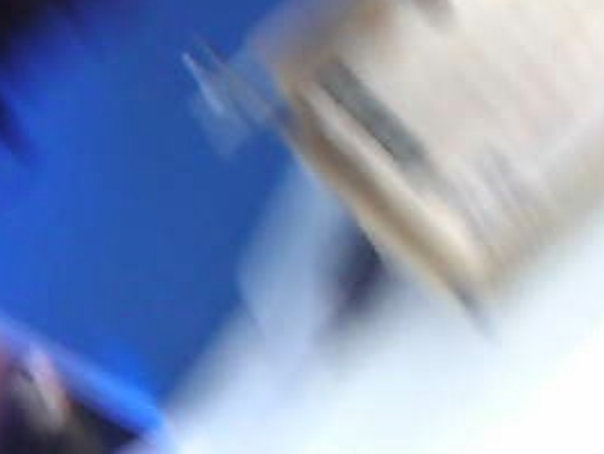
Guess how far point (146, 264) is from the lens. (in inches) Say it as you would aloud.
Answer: Twenty-seven inches
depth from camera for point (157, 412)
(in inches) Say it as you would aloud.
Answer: Twenty-eight inches
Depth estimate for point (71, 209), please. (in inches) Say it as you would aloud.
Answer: Twenty-six inches
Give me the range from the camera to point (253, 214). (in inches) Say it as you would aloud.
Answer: Twenty-seven inches
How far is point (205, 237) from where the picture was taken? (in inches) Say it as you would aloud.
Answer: Twenty-seven inches
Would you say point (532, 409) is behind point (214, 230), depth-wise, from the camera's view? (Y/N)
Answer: N
